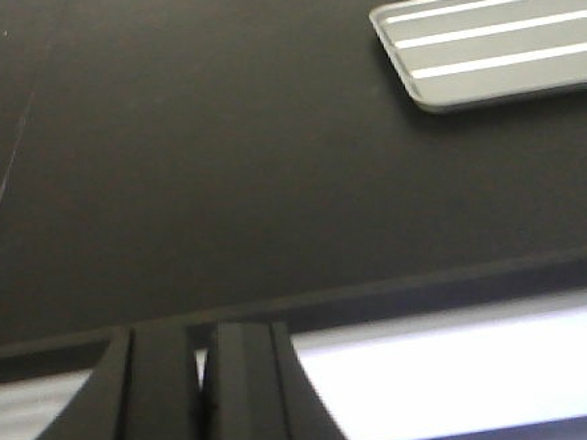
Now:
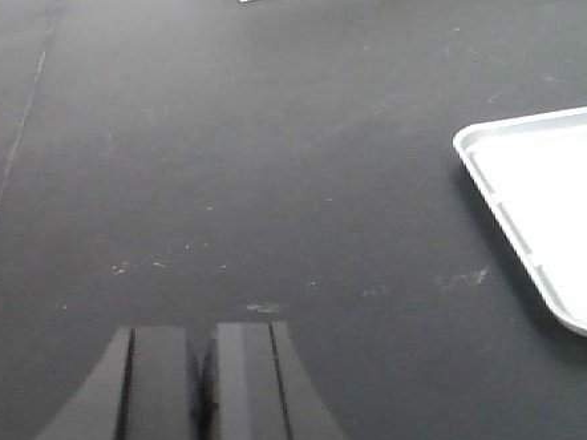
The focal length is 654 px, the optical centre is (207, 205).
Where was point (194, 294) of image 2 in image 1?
[183, 113]
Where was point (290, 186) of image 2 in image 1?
[254, 53]
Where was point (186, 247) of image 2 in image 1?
[178, 90]
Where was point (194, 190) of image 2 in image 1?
[185, 60]
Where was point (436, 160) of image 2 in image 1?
[359, 32]
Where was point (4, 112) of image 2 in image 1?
[39, 22]
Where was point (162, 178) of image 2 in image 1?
[162, 54]
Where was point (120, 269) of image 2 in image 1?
[131, 105]
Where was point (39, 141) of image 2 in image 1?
[68, 39]
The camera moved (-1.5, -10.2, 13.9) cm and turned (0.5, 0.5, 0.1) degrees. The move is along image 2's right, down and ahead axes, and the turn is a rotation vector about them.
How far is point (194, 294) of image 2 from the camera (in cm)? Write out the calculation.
In image 1: (183, 113)
Lens distortion: small
Without the rotation = (183, 113) rotated by (-0.5, -0.5, -0.1) degrees = (177, 119)
Disparity in y = 119 - 294 = -175 px
Pixels from centre = 119 - 205 = -86 px
Depth = (focal length * move down - pixels from centre * move ahead) / disparity = (654 * (-10.2) - (-86) * 13.9) / (-175) = (-6670.8 - (-1195.4)) / (-175) = -5475.4 / (-175) = 31.3 cm
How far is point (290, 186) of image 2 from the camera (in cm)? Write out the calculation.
In image 1: (254, 53)
Lens distortion: small
Without the rotation = (254, 53) rotated by (-0.5, -0.5, -0.1) degrees = (248, 59)
Disparity in y = 59 - 186 = -127 px
Pixels from centre = 59 - 205 = -146 px
Depth = (focal length * move down - pixels from centre * move ahead) / disparity = (654 * (-10.2) - (-146) * 13.9) / (-127) = (-6670.8 - (-2029.4)) / (-127) = -4641.4 / (-127) = 36.5 cm
